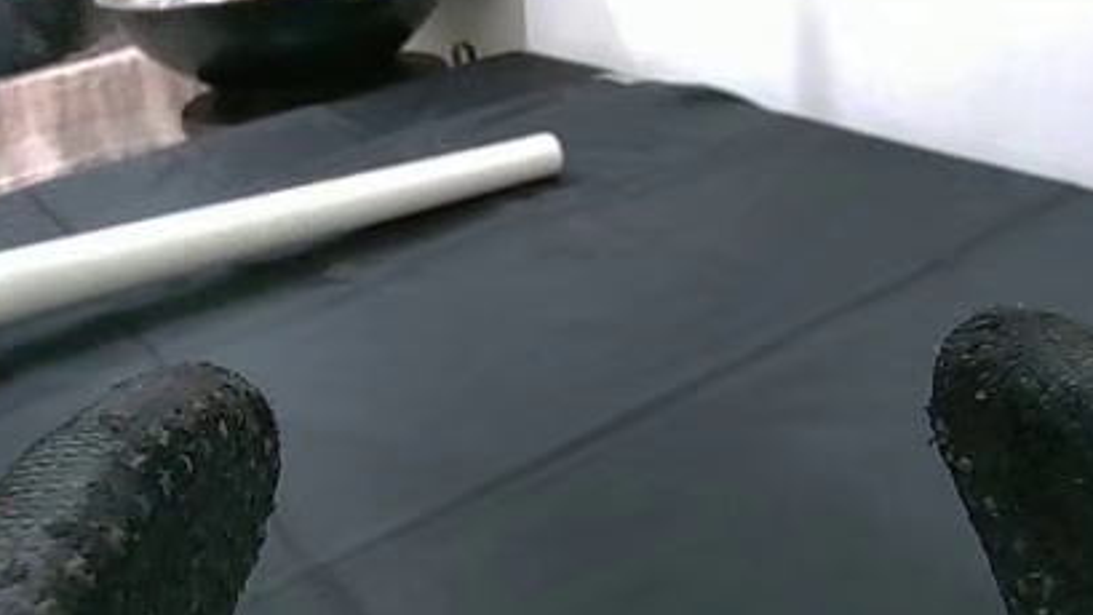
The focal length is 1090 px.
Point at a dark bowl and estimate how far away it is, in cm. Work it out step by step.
Pixel: (233, 36)
Opposite edges: (128, 33), (424, 22)
Size in pixels = √((424 - 128)² + (33 - 22)²) = 296 px
Actual size ≈ 28.6 cm
Distance = focal length × actual size / size in pixels = 1090 × 28.6 / 296 = 105.3 cm
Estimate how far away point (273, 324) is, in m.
0.555
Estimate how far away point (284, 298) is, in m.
0.580
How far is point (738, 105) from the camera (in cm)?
78.8
